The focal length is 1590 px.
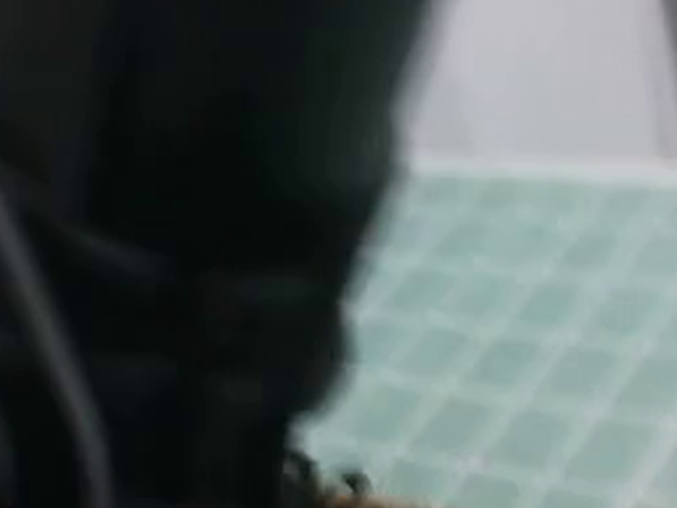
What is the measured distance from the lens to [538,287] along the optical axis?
0.766 m

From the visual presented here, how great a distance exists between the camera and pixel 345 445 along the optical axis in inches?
27.83

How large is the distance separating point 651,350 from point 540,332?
57 mm

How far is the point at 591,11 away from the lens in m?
1.342

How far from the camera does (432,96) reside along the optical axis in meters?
1.132

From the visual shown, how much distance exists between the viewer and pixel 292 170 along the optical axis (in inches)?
7.36

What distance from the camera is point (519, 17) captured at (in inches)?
48.81

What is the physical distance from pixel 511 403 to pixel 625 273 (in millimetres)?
99

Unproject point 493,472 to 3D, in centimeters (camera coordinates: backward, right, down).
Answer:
(-66.2, 6.5, 9.1)

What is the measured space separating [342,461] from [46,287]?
0.515 metres

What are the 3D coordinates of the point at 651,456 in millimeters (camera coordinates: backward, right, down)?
(-640, 126, 81)

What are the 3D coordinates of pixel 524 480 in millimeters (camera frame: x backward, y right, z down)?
(-651, 77, 93)

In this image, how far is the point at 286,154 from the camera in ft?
0.609

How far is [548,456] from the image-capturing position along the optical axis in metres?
0.659

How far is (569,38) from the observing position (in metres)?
1.310
